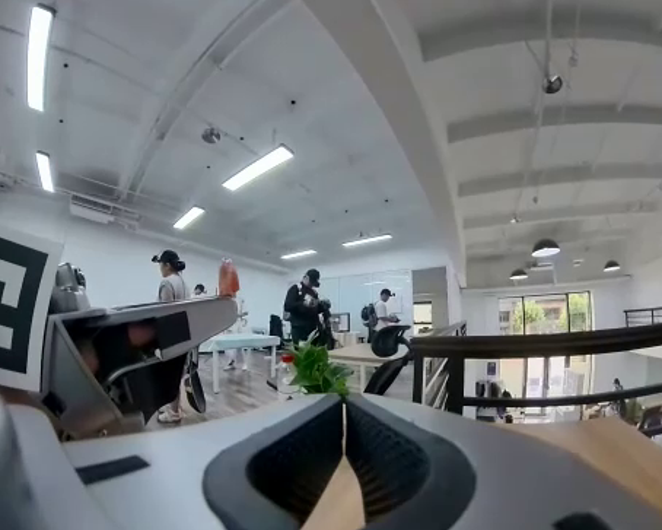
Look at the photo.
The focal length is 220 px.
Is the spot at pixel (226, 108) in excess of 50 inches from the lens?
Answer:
Yes
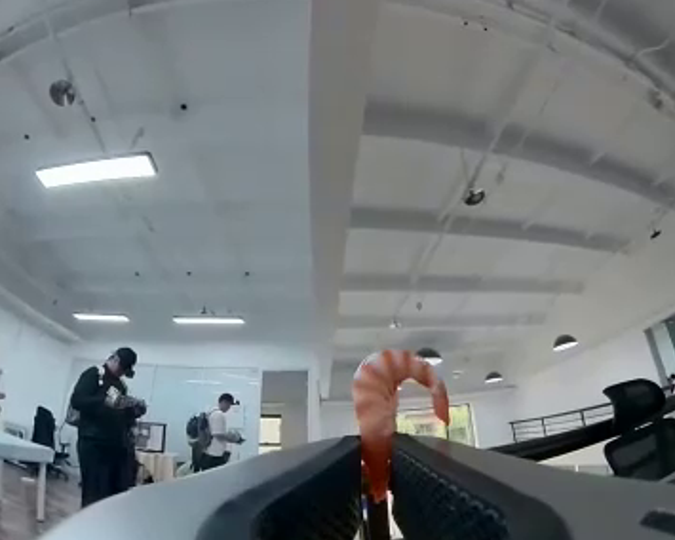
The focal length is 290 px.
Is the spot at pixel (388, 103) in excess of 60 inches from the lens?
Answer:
Yes
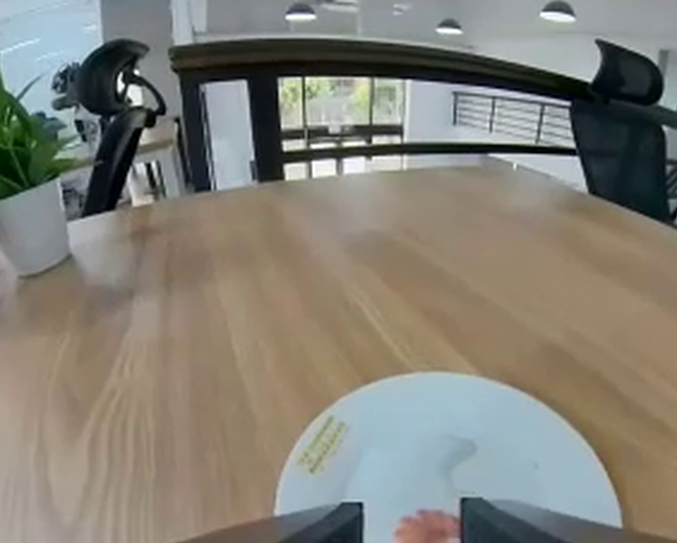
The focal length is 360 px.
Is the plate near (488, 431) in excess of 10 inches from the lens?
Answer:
No
